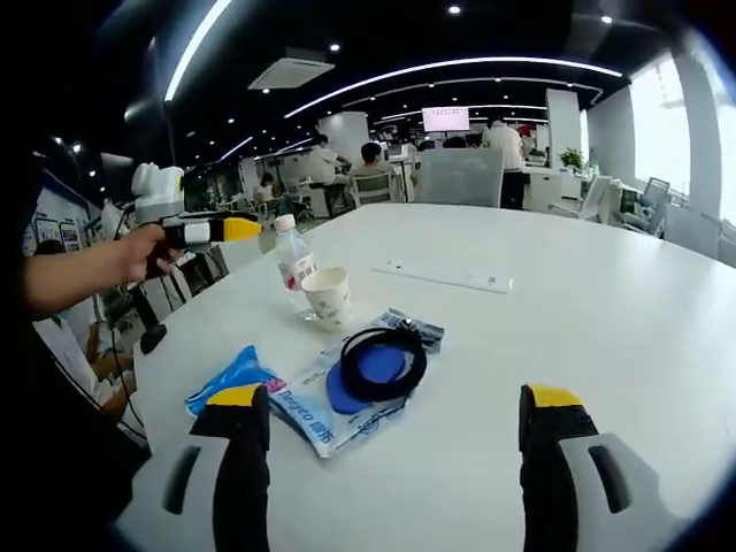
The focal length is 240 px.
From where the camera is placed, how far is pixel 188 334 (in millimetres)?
405

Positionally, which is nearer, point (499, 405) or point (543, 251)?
point (499, 405)

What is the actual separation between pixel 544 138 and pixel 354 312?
5.628 meters

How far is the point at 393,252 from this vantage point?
614 millimetres

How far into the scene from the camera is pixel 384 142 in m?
3.410

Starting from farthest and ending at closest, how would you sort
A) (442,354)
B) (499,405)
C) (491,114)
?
(491,114) > (442,354) > (499,405)

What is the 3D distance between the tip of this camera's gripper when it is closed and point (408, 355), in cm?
17.5

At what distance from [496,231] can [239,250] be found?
211.9 cm

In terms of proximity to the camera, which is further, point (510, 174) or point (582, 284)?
point (510, 174)

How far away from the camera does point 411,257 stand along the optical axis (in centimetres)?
57.4

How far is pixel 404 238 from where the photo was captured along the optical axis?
68.8cm

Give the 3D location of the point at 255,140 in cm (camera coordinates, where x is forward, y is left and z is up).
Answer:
(467.5, 331.2, 351.8)

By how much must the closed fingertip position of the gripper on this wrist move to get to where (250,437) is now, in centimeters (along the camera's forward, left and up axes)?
(-6.6, 5.9, 0.1)

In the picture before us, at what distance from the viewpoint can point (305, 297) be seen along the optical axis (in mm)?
376

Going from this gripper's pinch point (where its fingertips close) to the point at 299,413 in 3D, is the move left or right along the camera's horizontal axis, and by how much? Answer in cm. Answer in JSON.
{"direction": "left", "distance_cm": 10.6}

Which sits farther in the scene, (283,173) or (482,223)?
(283,173)

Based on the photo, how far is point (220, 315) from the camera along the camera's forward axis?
45.7 cm

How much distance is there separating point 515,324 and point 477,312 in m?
0.066

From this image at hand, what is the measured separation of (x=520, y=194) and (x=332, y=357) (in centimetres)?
249.2

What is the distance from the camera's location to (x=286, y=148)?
507.7 cm

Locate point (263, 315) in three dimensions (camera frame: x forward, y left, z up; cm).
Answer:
(43.6, 24.7, -6.7)

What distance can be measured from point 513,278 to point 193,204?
20.010 ft

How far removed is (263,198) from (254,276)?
4.376 m

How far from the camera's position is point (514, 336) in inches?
12.07

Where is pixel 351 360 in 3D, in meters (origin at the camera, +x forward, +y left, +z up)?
(0.289, 0.046, -0.097)

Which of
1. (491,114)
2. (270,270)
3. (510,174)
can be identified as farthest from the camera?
(491,114)

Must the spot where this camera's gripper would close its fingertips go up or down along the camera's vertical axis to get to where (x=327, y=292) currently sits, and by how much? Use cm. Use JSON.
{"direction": "up", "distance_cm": 4.0}
